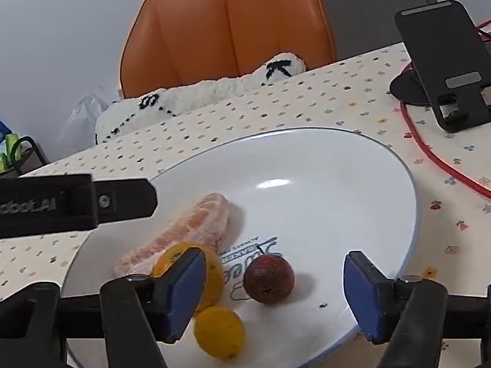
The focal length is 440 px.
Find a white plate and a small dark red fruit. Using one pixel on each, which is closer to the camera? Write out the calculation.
White plate: at (310, 194), depth ≈ 27.4 cm
Small dark red fruit: at (268, 275), depth ≈ 20.6 cm
Depths: 20.6 < 27.4
Closer to the camera: small dark red fruit
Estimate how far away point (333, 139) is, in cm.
27.5
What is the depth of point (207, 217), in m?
0.265
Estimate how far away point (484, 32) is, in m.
0.441
